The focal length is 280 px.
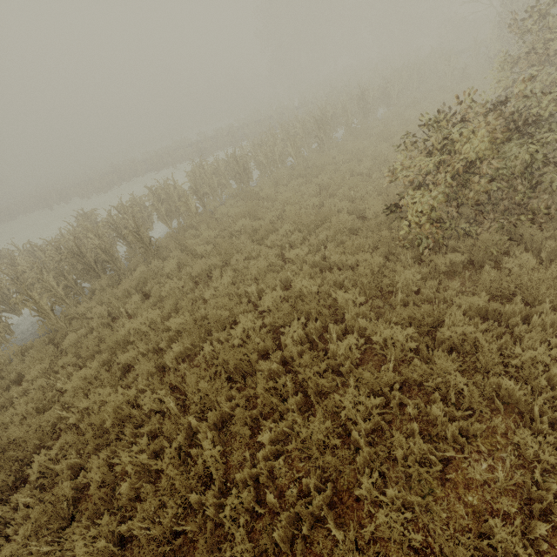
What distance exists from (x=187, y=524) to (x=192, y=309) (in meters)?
4.12

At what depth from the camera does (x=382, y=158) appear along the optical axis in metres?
9.88

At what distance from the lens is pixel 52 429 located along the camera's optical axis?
5.48m

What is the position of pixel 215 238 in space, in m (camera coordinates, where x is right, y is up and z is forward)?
(-2.11, 1.33, 9.32)

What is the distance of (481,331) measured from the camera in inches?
163

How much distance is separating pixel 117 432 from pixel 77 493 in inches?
34.9

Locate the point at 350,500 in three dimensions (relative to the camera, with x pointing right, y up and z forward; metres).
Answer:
(0.82, -2.55, 3.20)

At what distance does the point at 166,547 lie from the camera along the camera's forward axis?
9.97 feet

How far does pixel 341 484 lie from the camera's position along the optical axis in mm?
3342

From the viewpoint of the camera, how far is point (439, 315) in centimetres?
427

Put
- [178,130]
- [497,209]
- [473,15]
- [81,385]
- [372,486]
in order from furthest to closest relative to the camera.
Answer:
[178,130] > [473,15] > [497,209] > [81,385] > [372,486]

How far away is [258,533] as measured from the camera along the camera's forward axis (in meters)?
3.23

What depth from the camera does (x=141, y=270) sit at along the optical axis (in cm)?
886

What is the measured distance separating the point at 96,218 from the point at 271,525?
1632 centimetres

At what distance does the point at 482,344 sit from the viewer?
391 cm

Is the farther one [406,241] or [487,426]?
[406,241]

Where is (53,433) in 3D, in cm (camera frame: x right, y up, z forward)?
(-436, -301, 539)

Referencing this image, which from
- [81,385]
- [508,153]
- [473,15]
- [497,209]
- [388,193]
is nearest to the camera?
[508,153]

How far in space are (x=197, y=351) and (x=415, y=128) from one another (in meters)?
11.9

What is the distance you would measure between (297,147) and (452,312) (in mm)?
10652

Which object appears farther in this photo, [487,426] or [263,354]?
[263,354]

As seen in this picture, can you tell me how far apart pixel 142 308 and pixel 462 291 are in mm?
7050

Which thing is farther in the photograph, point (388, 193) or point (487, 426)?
point (388, 193)
